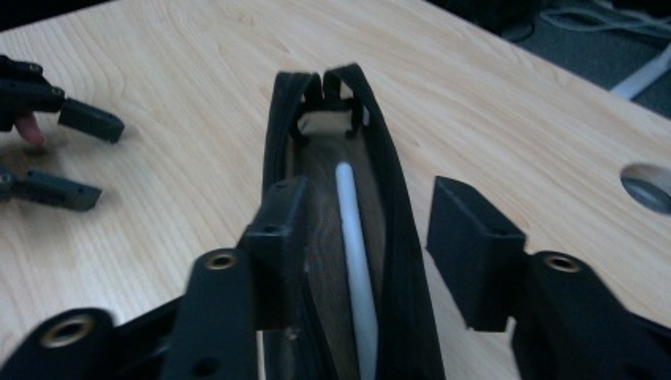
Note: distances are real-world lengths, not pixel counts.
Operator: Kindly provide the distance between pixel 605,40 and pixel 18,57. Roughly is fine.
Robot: ~1959 millimeters
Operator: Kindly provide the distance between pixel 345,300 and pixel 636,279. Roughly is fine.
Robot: ~177 millimeters
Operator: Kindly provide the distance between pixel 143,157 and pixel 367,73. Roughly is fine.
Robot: ~212 millimeters
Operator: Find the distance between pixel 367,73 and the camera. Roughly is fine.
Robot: Depth: 334 millimeters.
